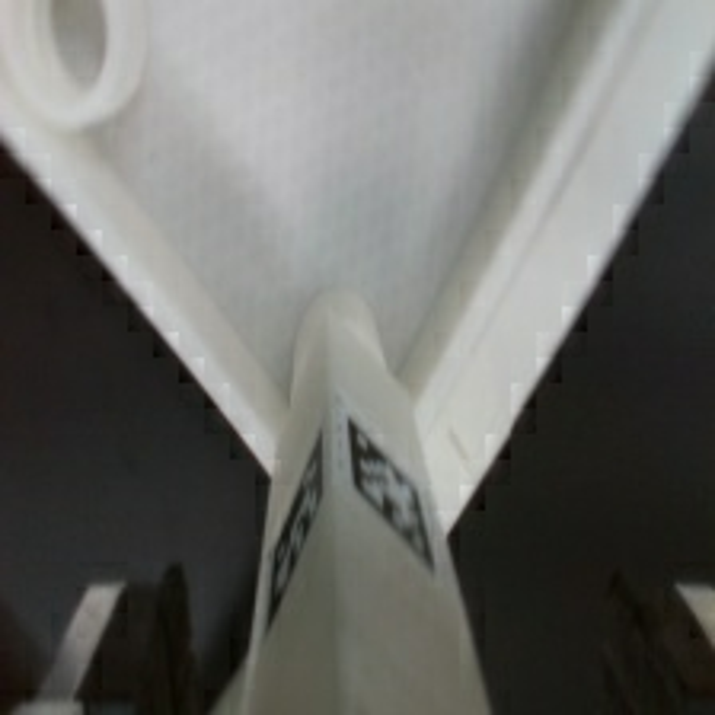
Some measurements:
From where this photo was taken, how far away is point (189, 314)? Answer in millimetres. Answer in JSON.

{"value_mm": 168}

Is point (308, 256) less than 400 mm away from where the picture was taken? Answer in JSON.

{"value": true}

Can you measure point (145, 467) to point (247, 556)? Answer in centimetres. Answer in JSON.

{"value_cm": 4.4}

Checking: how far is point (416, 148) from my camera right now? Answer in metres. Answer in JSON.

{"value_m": 0.181}

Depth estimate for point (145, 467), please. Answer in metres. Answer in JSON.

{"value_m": 0.194}

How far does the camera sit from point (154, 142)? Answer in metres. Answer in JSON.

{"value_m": 0.173}

